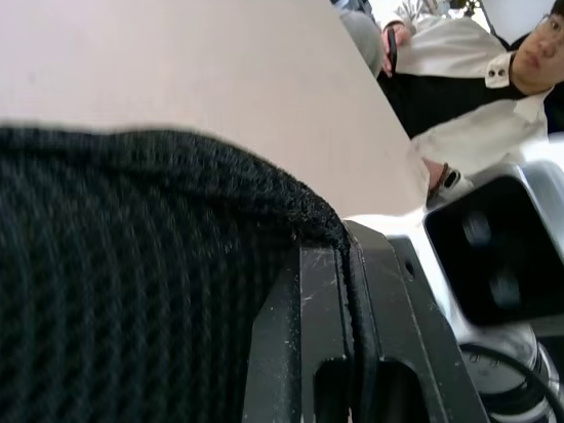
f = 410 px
How far is the spot at x=150, y=27 from me, looking through this camera? A rough figure will do. Tell me briefly.
Answer: It's 10 inches away.
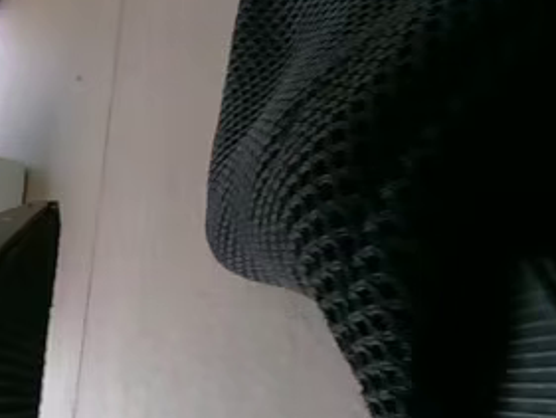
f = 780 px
How far is the spot at x=6, y=236 from me, looking through this camera? A rough figure will do. Tell me briefly.
Answer: It's 3 inches away.
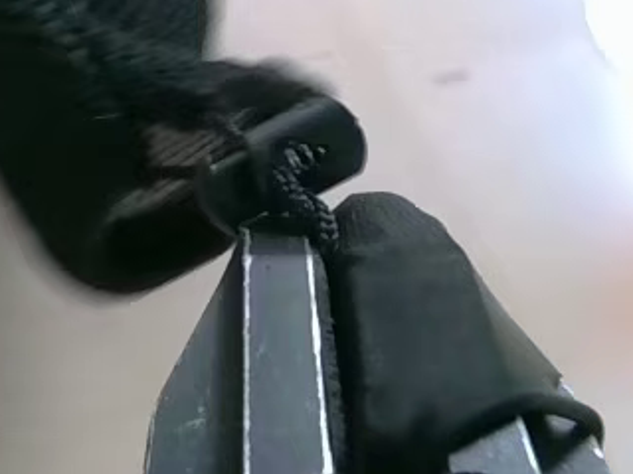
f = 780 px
How far is the spot at x=283, y=259 from me, looking through this camera? A rough figure will do. Tell me briefly.
Answer: It's 3 inches away.
